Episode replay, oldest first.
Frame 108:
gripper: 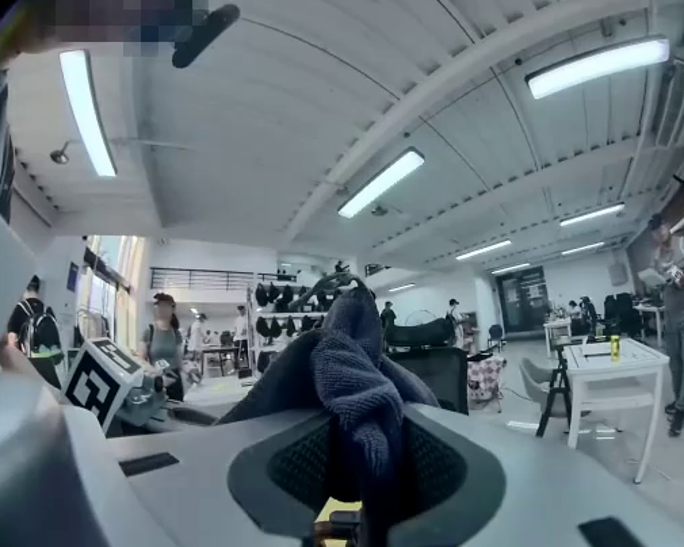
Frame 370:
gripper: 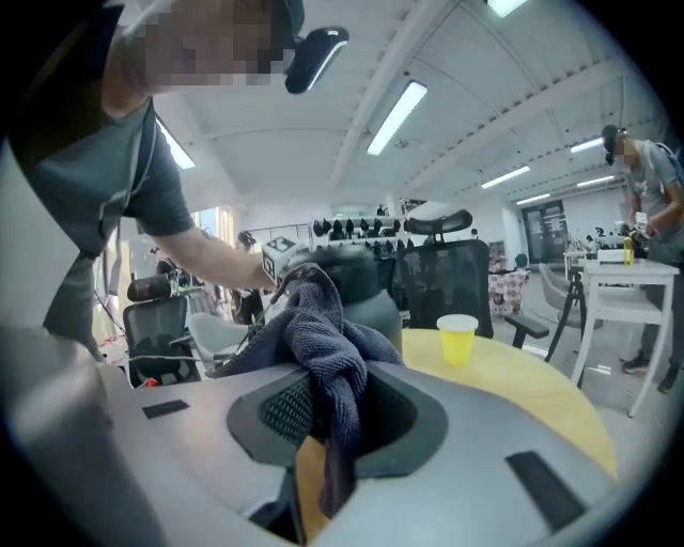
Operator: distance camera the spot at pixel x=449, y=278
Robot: 0.80 meters
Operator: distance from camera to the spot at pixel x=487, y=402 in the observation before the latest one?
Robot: 1.89 meters
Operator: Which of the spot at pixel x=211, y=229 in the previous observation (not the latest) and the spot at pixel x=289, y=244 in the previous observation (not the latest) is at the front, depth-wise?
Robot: the spot at pixel x=211, y=229 in the previous observation (not the latest)
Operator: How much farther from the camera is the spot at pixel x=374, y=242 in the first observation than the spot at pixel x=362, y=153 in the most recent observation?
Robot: 1.60 meters
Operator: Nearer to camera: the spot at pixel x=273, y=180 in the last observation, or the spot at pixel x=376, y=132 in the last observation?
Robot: the spot at pixel x=376, y=132 in the last observation
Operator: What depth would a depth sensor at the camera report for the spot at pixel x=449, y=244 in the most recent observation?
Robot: 0.80 meters
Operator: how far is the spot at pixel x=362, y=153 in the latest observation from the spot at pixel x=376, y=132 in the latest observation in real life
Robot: 0.55 meters
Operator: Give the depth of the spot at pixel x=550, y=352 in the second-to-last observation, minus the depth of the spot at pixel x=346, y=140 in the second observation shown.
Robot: 0.62 meters
